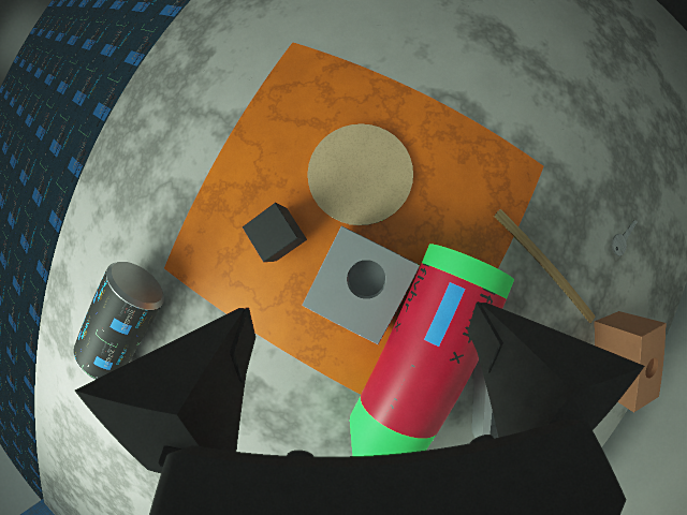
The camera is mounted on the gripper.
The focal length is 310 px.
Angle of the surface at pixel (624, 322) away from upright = 0 degrees
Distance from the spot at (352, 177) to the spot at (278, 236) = 8 cm
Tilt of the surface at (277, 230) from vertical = 90 degrees
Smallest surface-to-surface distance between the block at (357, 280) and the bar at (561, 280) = 8 cm
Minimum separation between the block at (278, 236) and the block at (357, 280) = 3 cm
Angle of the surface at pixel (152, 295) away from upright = 0 degrees
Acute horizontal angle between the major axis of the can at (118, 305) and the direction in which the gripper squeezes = 49 degrees
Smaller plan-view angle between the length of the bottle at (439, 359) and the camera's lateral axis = 67 degrees
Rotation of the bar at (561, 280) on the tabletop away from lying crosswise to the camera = 41 degrees
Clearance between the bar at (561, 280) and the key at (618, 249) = 7 cm
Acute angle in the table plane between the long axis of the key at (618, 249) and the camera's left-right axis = 30 degrees
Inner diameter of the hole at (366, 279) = 3 cm
